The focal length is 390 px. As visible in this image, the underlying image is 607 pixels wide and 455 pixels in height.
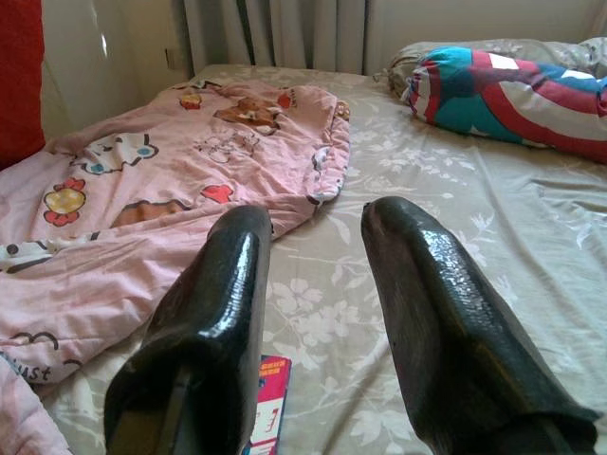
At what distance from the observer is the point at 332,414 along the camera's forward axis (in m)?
0.433

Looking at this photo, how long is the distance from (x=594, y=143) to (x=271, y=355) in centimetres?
88.2

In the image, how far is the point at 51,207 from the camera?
699 millimetres

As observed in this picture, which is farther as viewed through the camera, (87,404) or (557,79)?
(557,79)

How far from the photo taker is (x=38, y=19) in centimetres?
74.0

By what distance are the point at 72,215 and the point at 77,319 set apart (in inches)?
11.76

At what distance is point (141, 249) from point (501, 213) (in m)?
0.656

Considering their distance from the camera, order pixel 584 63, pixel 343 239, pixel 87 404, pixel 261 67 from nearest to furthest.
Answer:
pixel 87 404
pixel 343 239
pixel 584 63
pixel 261 67

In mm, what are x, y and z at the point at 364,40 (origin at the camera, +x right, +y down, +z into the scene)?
(231, -689, 1407)

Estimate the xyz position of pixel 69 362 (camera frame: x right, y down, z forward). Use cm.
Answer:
(-27.2, 16.0, 44.5)

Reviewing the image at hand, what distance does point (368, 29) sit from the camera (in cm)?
136.9

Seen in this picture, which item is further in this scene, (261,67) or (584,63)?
(261,67)

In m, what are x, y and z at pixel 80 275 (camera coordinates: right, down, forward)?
(-0.316, 0.070, 0.541)

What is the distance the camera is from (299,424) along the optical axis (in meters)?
0.423

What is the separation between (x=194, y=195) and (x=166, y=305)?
2.289ft

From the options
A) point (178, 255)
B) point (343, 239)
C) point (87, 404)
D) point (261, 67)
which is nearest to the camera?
point (87, 404)

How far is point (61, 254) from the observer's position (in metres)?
0.569

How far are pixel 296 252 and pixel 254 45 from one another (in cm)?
111.8

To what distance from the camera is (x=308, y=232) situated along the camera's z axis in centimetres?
69.3

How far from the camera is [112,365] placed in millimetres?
475

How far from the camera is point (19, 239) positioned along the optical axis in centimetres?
61.7

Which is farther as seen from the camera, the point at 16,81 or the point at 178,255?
the point at 16,81

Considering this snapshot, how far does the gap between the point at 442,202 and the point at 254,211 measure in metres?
0.753
